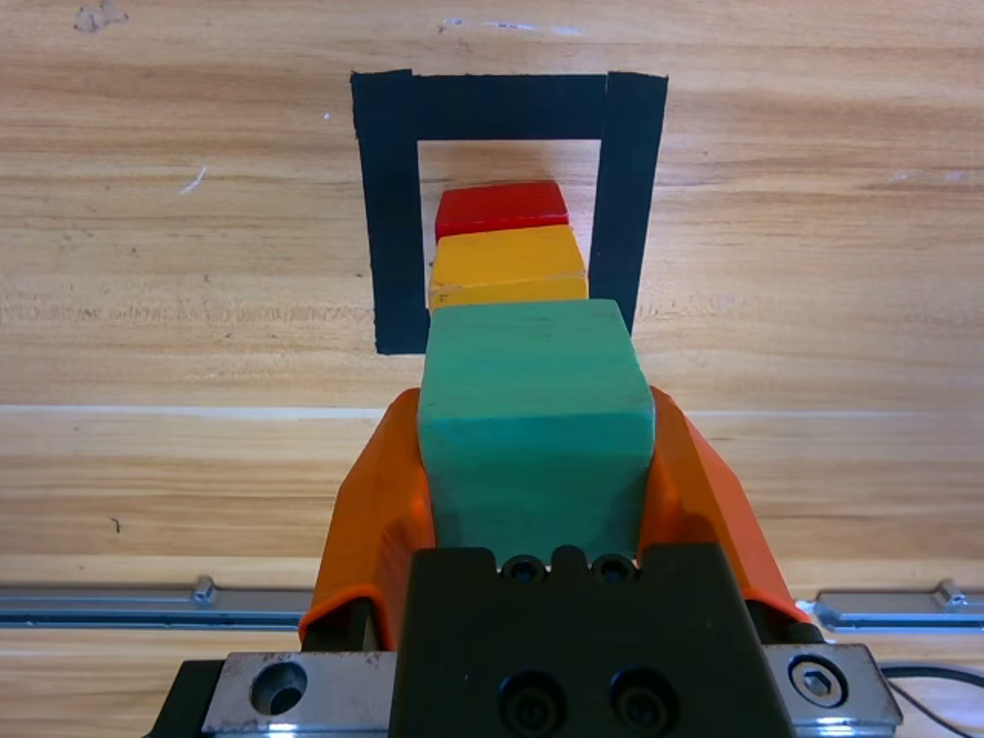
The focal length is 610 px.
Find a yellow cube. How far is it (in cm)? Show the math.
Location: (525, 265)
Edges: (433, 273), (581, 260)
Span in pixels = √((581 - 433)² + (273 - 260)²) = 149 px
Real span ≈ 3.8 cm
Distance = focal length × real span / span in pixels = 610 × 3.8 / 149 = 15.6 cm
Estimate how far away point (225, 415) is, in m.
0.262
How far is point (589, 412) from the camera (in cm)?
10.4
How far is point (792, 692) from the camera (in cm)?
7.1
